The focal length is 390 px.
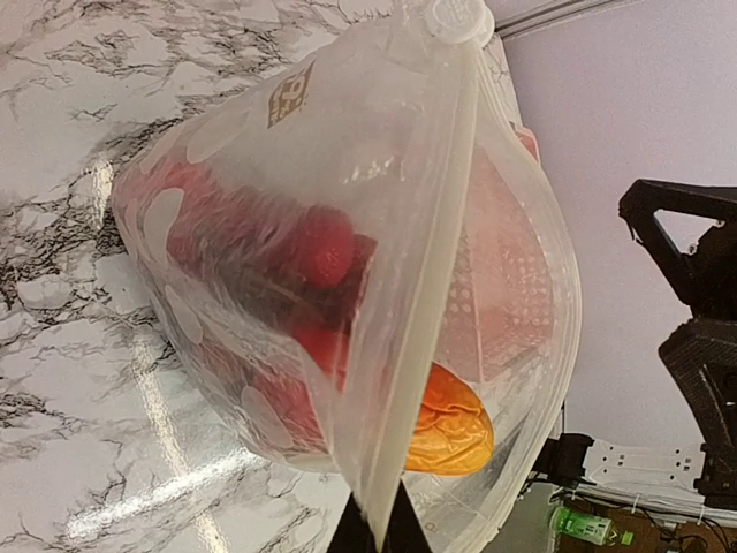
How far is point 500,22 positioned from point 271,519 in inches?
33.31

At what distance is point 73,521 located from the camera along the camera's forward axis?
185mm

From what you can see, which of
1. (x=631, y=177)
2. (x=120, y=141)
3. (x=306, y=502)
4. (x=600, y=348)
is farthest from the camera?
(x=600, y=348)

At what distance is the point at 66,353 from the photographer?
19.9 cm

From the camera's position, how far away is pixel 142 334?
0.781 ft

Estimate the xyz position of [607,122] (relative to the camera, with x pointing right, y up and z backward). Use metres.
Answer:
(0.411, 0.286, -0.567)

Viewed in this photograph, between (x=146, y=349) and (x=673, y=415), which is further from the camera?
(x=673, y=415)

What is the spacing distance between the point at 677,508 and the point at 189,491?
0.919 meters

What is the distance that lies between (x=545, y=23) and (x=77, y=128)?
2.480ft

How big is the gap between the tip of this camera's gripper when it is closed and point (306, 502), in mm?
284

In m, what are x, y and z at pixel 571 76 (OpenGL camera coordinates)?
(0.362, 0.383, -0.587)

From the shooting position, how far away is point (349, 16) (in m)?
0.368

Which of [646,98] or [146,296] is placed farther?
[646,98]

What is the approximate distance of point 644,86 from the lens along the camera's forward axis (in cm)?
50.0

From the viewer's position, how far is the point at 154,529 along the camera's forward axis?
0.227m

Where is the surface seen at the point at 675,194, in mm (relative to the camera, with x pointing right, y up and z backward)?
(111, 33, -112)

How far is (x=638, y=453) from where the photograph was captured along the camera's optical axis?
41.3 centimetres

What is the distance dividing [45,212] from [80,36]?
0.453 feet

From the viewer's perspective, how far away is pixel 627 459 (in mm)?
425

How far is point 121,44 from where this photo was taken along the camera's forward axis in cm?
21.5

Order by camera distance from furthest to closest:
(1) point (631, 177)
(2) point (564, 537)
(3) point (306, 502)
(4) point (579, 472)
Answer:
(2) point (564, 537)
(1) point (631, 177)
(4) point (579, 472)
(3) point (306, 502)

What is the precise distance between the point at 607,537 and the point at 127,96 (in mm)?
1095

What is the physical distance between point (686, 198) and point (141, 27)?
36.6 cm

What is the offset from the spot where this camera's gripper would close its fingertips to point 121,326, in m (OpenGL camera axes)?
(-0.176, 0.024, -0.135)

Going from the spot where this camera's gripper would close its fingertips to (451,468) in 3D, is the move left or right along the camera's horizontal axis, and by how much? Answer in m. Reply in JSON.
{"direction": "right", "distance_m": 0.029}

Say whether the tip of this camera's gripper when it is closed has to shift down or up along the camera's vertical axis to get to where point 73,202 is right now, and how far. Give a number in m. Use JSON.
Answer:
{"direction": "up", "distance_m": 0.108}

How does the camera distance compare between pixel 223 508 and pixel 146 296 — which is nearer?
pixel 146 296
